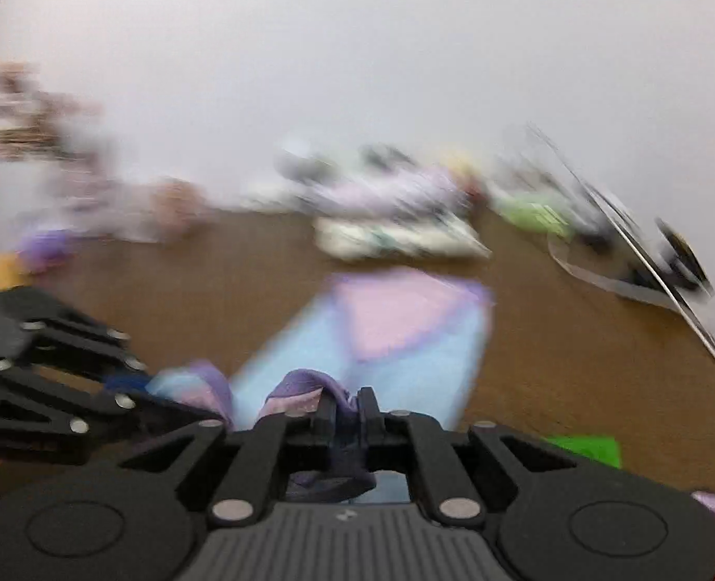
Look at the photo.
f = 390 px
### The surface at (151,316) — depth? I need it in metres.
Roughly 0.430 m.

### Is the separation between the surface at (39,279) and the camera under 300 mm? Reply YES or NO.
NO.

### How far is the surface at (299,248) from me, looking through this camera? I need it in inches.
Roughly 21.9 in.

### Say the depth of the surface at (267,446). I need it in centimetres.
Roughly 7.8 cm.

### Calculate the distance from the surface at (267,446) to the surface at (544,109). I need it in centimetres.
Roughly 68.9 cm.

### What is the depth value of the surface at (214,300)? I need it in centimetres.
Roughly 44.4 cm.

